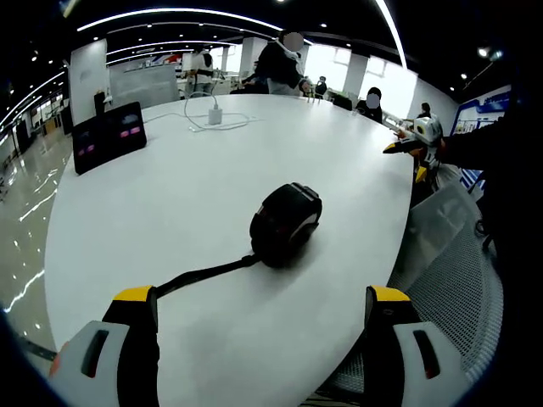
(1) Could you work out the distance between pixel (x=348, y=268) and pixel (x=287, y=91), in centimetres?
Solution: They're about 164.6 cm apart.
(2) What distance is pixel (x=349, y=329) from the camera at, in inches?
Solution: About 6.2 in.
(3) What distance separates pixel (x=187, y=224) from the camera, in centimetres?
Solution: Close to 23.6 cm.
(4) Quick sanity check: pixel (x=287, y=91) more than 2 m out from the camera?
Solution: No
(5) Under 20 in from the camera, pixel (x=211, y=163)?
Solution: Yes
